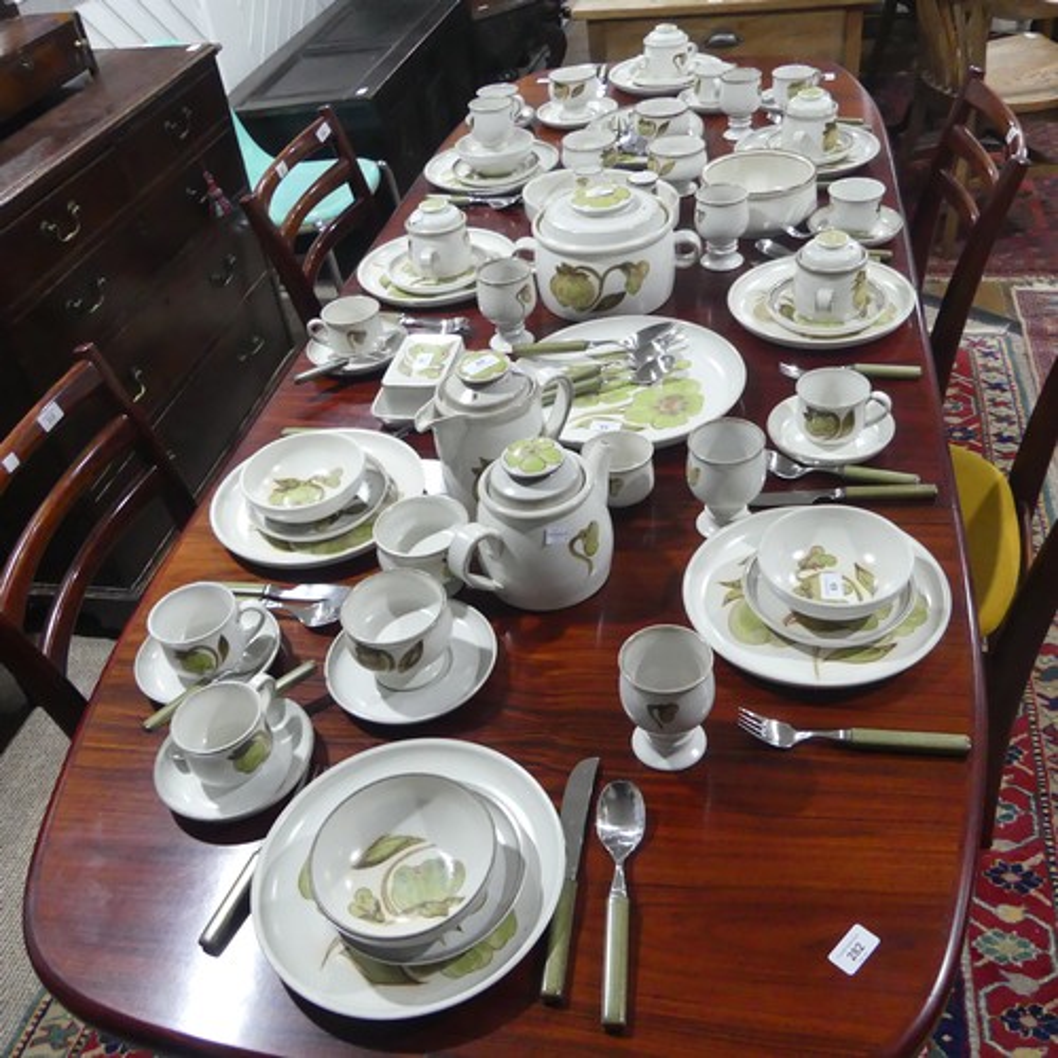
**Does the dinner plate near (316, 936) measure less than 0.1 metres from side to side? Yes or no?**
no

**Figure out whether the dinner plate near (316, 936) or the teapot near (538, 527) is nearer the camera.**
Closer: the dinner plate

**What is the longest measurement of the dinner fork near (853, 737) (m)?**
It's about 0.19 metres long.

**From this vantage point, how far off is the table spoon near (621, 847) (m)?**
Looks like 1.26 metres.

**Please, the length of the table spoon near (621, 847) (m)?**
Looks like 0.20 metres.

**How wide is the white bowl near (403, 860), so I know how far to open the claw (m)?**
Just about 0.15 metres.

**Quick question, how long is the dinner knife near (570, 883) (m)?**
0.20 metres or so.

